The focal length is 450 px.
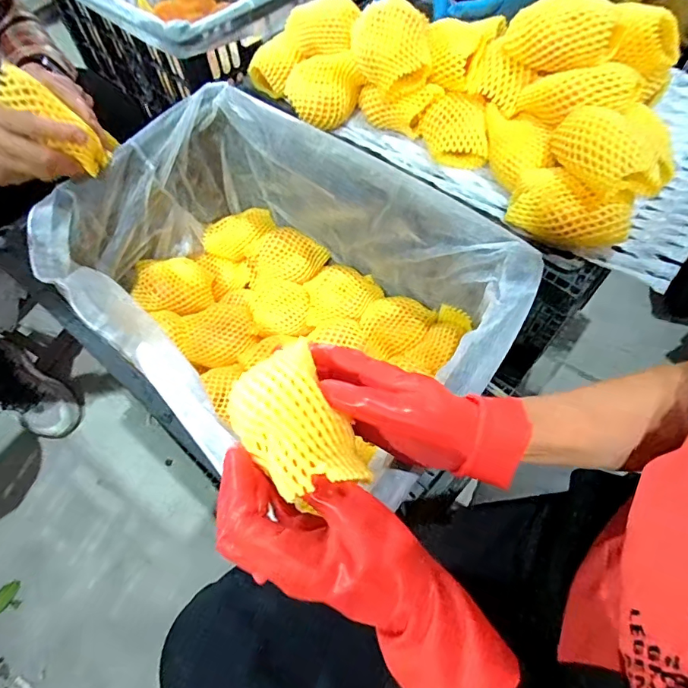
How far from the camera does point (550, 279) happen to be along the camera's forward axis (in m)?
0.505

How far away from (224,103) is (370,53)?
19.3cm

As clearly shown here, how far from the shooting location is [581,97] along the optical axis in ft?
1.622

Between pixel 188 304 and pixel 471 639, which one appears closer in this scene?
pixel 471 639

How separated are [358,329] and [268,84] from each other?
14.72 inches

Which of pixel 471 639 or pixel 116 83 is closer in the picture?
pixel 471 639

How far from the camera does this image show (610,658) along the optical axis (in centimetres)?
28.7

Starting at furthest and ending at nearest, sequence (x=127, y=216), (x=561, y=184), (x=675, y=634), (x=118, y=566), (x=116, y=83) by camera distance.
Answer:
(x=116, y=83)
(x=118, y=566)
(x=127, y=216)
(x=561, y=184)
(x=675, y=634)

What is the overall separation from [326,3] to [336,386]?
0.555 m

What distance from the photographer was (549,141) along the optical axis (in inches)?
20.23

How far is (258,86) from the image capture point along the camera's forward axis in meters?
0.666

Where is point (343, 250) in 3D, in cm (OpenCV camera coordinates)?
(-0.1, -13.3, 65.1)

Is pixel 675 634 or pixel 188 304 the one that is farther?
pixel 188 304

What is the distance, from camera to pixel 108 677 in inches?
28.88

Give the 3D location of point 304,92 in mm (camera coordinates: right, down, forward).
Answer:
(-52, -336, 605)

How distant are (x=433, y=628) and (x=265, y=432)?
141 millimetres

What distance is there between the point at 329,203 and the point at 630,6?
1.321 feet

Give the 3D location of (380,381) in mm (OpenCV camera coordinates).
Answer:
(26, 26, 319)

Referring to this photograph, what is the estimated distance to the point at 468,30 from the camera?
58.1cm

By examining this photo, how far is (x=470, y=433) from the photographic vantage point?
11.79 inches

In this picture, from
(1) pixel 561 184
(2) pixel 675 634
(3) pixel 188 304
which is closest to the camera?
(2) pixel 675 634

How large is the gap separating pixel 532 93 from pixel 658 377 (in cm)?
37.1

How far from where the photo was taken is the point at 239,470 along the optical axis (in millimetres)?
274
